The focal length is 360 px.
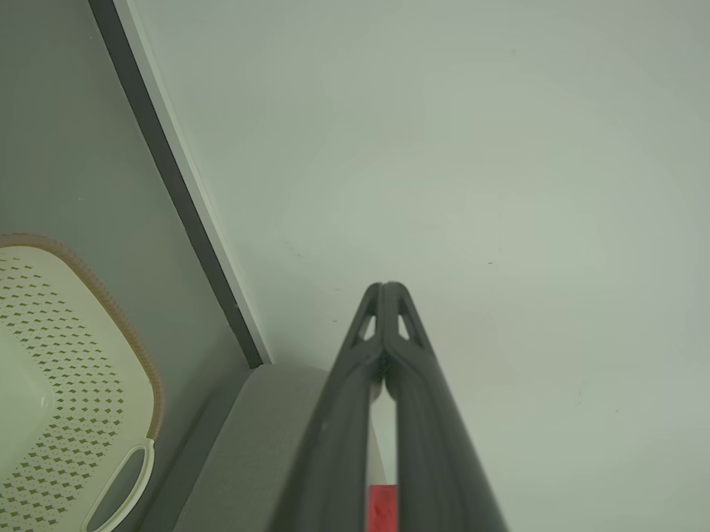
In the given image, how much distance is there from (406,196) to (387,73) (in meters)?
0.179

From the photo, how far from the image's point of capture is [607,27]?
41.3cm

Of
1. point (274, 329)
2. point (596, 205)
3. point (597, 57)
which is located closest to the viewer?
point (597, 57)

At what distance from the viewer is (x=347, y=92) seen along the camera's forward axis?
53.8 cm

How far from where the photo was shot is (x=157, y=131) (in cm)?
59.0

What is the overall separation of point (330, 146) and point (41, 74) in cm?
38.1

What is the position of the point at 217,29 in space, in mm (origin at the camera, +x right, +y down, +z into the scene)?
(-193, -333, 517)

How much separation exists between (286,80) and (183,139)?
197 mm

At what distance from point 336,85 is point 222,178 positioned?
245 mm

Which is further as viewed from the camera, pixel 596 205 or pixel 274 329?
pixel 274 329

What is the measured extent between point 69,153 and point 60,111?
0.177 ft

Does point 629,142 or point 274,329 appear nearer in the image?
point 629,142

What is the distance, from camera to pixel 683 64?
1.332 feet

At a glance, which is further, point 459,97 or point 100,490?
point 459,97

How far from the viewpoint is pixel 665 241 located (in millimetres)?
515

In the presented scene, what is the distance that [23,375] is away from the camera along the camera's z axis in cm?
40.9

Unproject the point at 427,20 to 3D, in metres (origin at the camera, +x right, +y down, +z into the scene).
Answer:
(0.097, -0.332, 0.480)

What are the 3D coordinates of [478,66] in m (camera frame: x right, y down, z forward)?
(0.167, -0.270, 0.474)

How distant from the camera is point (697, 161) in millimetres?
452

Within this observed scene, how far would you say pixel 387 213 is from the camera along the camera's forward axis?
60.4 cm

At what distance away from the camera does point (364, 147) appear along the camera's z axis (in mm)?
571

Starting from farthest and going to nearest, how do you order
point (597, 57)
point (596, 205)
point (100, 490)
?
point (596, 205), point (597, 57), point (100, 490)

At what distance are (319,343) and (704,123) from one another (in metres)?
0.744
